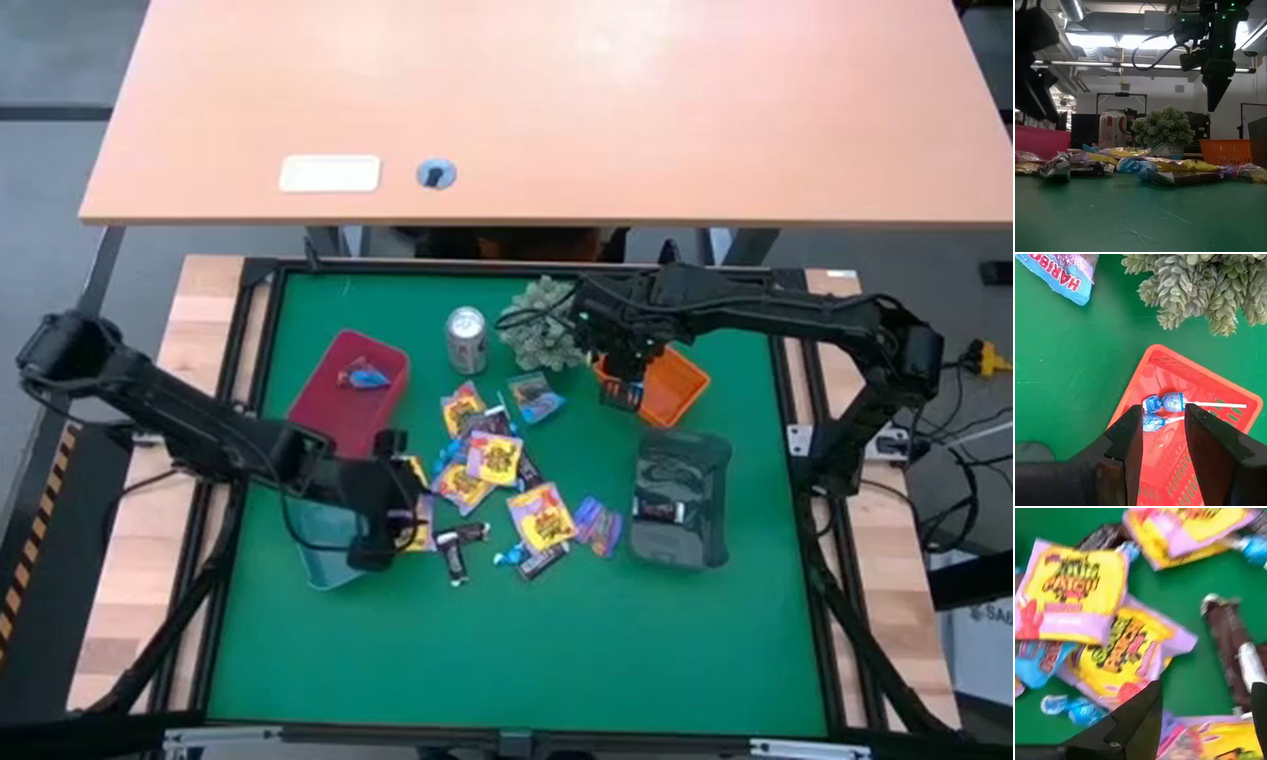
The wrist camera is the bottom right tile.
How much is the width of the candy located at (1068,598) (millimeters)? 77 millimetres
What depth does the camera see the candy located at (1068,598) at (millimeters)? 178 millimetres
